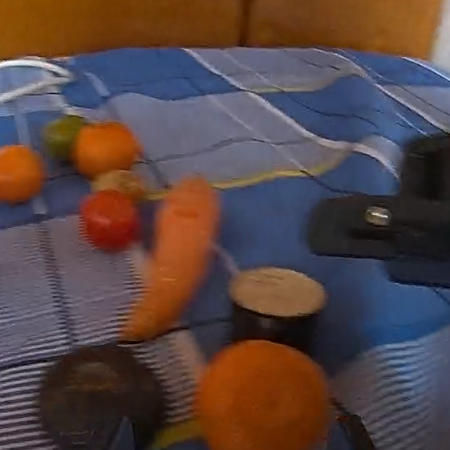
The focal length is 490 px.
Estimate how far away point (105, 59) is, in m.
0.464
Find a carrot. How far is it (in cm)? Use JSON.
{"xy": [177, 258], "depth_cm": 20.8}
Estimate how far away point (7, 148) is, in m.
0.258
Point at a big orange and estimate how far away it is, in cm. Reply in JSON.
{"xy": [263, 407], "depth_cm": 13.6}
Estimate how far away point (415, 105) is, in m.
0.470
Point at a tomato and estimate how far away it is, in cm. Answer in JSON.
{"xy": [111, 220], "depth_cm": 22.7}
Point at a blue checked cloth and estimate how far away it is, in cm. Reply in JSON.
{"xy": [380, 117], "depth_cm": 37.4}
